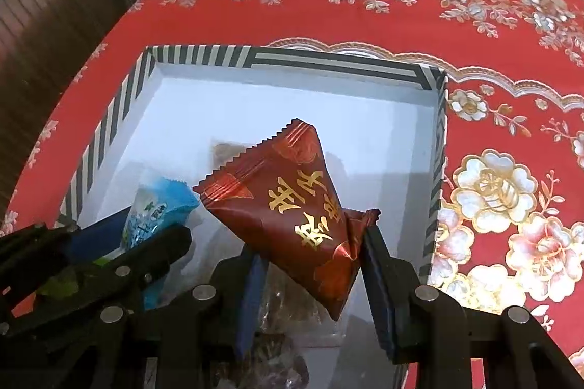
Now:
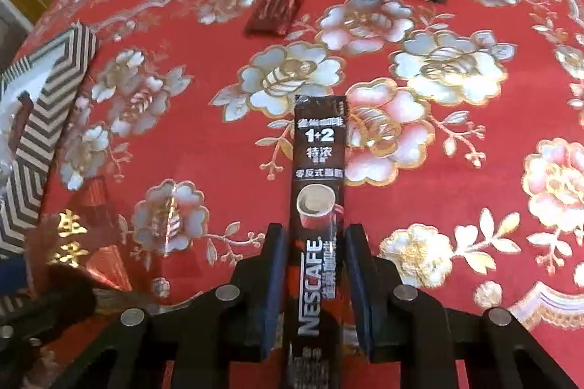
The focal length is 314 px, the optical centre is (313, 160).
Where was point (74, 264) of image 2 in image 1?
moved
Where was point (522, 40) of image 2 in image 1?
out of view
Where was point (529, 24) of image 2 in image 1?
out of view
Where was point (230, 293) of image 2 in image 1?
on the gripper
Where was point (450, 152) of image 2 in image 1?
out of view
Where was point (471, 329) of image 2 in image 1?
on the gripper
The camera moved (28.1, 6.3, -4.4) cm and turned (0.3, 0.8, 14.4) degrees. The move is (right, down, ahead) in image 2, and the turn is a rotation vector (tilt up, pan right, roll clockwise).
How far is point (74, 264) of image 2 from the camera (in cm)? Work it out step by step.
Match in image 1: it moved, so can't triangulate
Estimated depth ~ 8.9 cm
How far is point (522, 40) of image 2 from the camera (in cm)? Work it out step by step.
Match in image 1: out of view, so can't triangulate
Estimated depth ~ 15.0 cm
